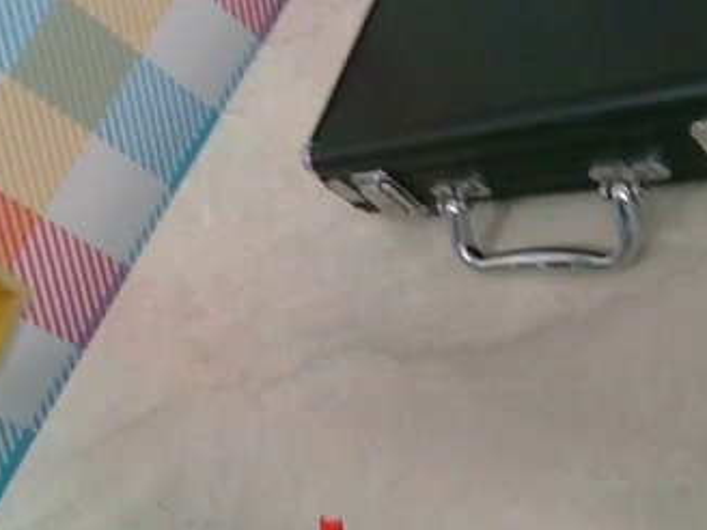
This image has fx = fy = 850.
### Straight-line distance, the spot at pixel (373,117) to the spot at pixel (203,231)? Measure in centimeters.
That's roughly 26.5 cm.

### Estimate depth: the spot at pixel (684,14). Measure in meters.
Looks like 0.327 m.

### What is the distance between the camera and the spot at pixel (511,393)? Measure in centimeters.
Depth: 37.8 cm.

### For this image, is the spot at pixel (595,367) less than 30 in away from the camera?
Yes

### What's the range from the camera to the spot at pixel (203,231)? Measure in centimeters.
67.5 cm, roughly.

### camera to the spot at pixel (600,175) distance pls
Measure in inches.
14.4 in, roughly.

